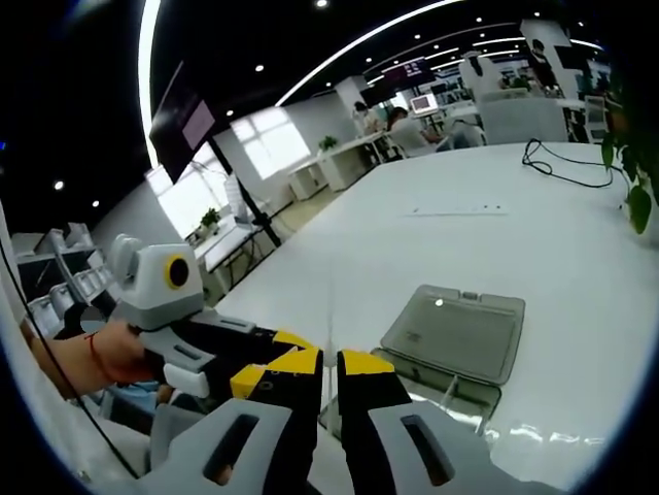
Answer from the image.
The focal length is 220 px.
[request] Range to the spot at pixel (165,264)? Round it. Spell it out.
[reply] thirteen centimetres
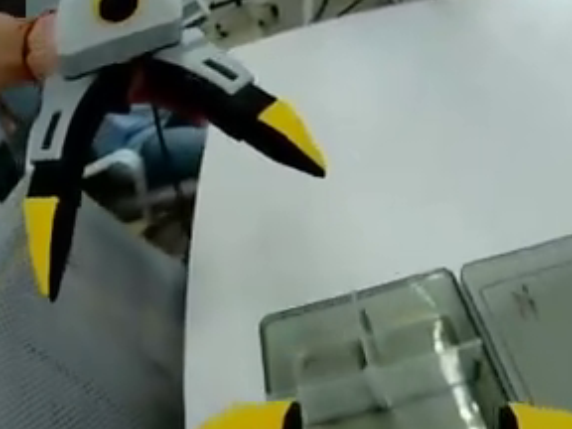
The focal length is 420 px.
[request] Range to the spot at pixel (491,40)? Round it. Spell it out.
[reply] fifty centimetres
